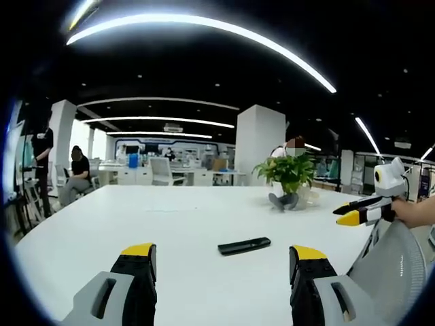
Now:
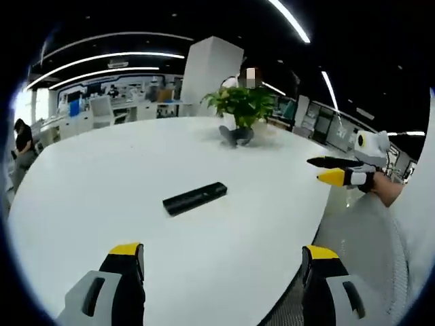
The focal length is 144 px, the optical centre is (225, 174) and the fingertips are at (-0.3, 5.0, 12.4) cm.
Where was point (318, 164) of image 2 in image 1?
[343, 213]
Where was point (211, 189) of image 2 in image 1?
[258, 241]
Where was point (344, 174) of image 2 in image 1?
[359, 214]
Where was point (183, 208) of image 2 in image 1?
[234, 252]
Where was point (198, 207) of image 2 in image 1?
[246, 253]
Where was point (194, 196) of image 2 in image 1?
[243, 245]
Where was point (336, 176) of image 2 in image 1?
[353, 218]
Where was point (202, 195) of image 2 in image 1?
[250, 245]
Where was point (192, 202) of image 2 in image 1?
[241, 249]
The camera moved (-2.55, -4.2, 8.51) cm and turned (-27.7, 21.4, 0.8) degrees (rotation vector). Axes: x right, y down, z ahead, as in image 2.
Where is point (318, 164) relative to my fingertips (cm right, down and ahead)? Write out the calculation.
Same point in image 1: (343, 213)
Lens distortion: too large to triangulate
Depth ~ 26.9 cm
Right of the camera ~ 20.5 cm
Down from the camera ~ -2.3 cm
Offset = (right, down, depth) - fingertips = (20.5, -2.3, 26.9) - (-0.3, 5.0, 12.4) = (20.8, -7.3, 14.5) cm
Would the fingertips close on that exact spot? no
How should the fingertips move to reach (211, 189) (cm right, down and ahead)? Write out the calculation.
Same point in image 1: (258, 241)
Lens distortion: too large to triangulate
Depth ~ 32.7 cm
Right of the camera = (x - centre x) * depth / focal length = (211 - 225) * 32.7 / 144 = -3.2 cm
Down from the camera = (y - centre y) * depth / focal length = (189 - 174) * 32.7 / 144 = 3.4 cm
Offset = (right, down, depth) - fingertips = (-3.2, 3.4, 32.7) - (-0.3, 5.0, 12.4) = (-2.9, -1.6, 20.3) cm
Would the fingertips close on that exact spot? no
